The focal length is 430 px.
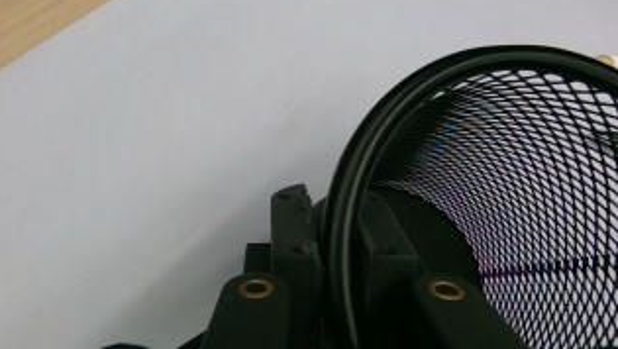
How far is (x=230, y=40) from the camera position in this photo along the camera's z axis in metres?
0.256

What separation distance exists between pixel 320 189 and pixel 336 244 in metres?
0.134

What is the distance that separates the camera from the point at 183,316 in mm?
187

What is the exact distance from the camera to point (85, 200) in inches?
8.19

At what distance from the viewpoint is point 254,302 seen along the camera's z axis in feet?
0.227

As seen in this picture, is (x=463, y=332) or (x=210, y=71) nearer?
(x=463, y=332)

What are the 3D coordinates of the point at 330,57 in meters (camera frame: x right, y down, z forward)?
(0.012, -0.068, 0.254)

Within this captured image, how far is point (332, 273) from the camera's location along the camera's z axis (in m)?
0.082

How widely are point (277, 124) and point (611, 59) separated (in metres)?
0.192

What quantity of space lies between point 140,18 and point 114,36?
0.020 metres

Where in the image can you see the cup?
(558,200)

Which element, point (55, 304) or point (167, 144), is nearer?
point (55, 304)

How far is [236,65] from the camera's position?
24.8 centimetres

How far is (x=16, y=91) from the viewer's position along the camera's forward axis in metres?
0.232

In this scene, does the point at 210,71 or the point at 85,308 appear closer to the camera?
the point at 85,308

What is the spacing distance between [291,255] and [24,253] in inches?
6.94

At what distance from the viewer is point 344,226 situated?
3.38 inches

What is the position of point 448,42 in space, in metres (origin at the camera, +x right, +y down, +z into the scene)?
(0.083, -0.079, 0.264)
